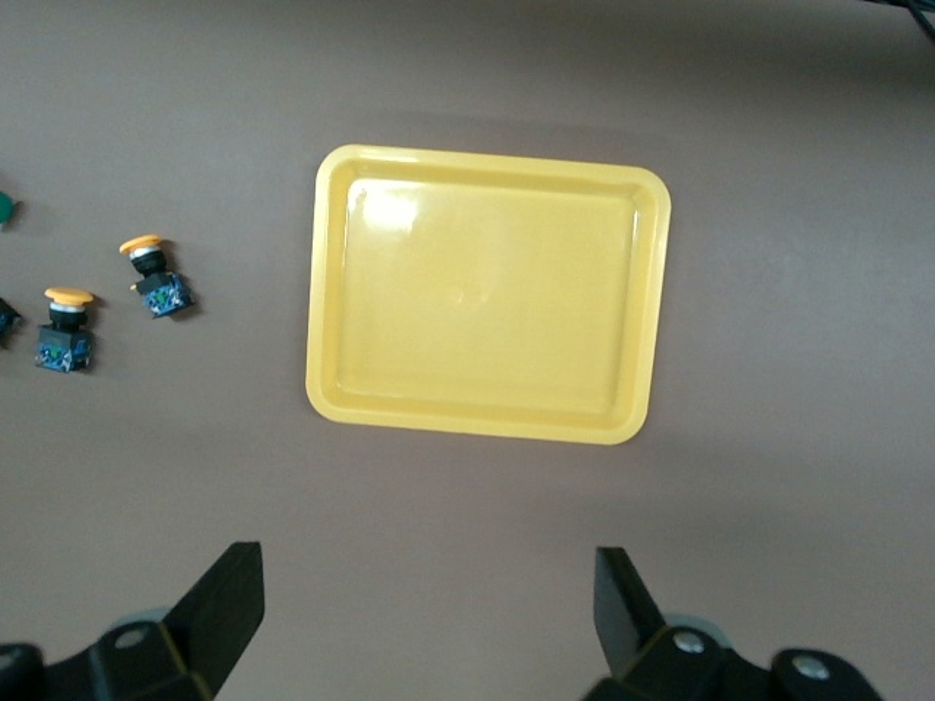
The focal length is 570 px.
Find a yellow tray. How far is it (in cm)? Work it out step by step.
Position in the image: (488, 285)
Edge pixels: (311, 280), (658, 308)
Span in pixels = sqrt((658 - 311)**2 + (308 - 280)**2) = 348 px
Real span ~ 33.6 cm
Distance from the camera = focal length * real span / span in pixels = 570 * 33.6 / 348 = 55.0 cm
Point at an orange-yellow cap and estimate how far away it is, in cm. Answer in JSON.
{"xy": [151, 240], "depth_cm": 54.3}
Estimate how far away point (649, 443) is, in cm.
57.7
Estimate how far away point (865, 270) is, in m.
0.554
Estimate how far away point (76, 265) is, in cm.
57.2
